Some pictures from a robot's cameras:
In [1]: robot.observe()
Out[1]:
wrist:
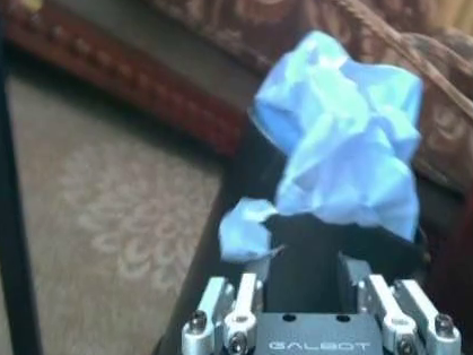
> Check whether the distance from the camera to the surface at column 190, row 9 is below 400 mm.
no
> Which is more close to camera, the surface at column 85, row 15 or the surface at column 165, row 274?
the surface at column 165, row 274
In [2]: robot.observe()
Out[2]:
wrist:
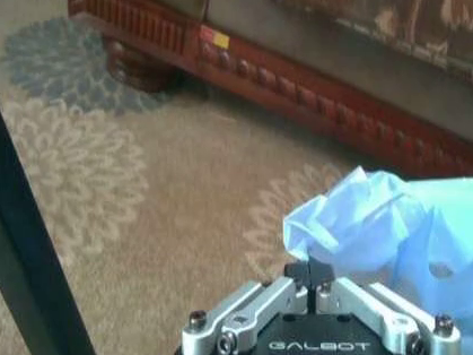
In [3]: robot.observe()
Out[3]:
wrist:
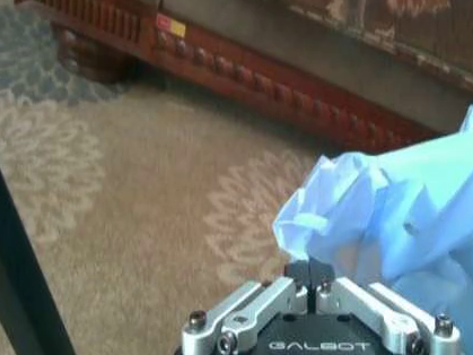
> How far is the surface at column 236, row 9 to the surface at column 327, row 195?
528 mm
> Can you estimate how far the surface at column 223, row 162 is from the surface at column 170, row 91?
210 mm
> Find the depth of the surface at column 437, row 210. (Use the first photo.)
1125 mm
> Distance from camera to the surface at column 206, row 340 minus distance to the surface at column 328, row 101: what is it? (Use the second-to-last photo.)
-541 mm
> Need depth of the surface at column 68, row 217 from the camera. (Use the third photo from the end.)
593 mm
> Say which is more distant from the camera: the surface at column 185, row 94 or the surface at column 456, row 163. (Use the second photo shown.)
the surface at column 185, row 94
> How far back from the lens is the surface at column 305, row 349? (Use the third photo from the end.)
119 mm
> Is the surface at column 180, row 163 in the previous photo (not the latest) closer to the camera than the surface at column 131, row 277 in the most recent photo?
no
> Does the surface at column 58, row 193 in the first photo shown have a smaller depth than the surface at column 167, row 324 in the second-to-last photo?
no
